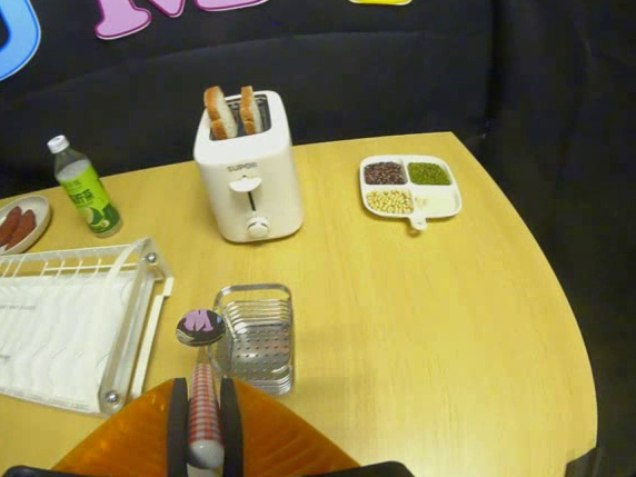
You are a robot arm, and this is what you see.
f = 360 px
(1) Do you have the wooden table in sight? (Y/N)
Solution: Y.
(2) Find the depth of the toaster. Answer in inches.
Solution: Estimated at 16.5 inches.
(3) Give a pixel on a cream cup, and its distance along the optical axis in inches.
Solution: I can't answer that: there isn't a cream cup in the photo.
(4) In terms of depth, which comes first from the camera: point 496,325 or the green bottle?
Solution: The nearer one is point 496,325.
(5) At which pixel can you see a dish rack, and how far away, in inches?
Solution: 41,324, 15.0 inches
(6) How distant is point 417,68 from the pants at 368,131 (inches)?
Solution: I don't see the pants anywhere in the frame.
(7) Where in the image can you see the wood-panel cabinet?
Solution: I can't tell, because I don't see any wood-panel cabinet.
